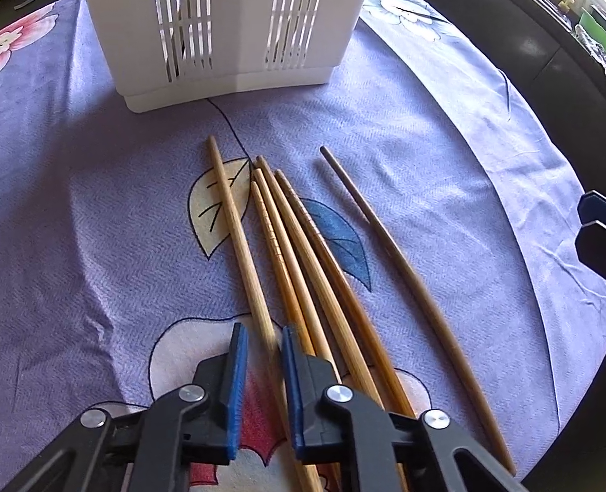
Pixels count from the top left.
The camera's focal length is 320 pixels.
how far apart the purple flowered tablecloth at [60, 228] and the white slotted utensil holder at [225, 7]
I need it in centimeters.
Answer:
The distance is about 13.4 cm.
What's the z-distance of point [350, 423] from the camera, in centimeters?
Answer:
Close to 6.7 cm.
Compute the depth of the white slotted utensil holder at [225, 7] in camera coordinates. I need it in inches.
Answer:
The white slotted utensil holder at [225, 7] sits about 4.4 in away.
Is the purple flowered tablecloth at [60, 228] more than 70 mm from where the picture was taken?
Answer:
Yes.
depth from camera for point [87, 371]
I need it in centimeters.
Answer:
10.5 cm or so.
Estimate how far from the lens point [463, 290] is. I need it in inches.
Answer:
I'd estimate 6.2 in.
